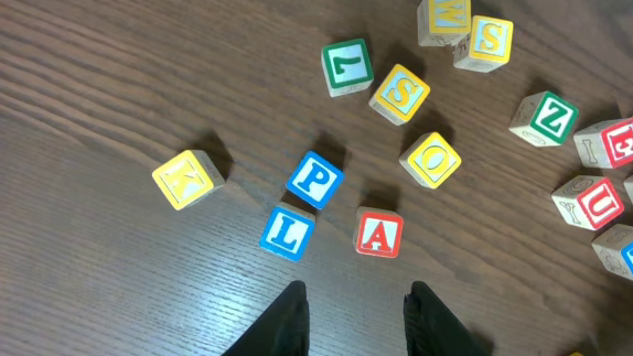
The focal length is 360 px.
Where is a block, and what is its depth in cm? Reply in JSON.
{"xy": [189, 179], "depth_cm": 23.5}
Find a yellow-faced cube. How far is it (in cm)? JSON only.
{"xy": [431, 160], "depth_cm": 25.0}
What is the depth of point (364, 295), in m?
0.281
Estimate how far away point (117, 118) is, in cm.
25.8
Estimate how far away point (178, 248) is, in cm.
26.6
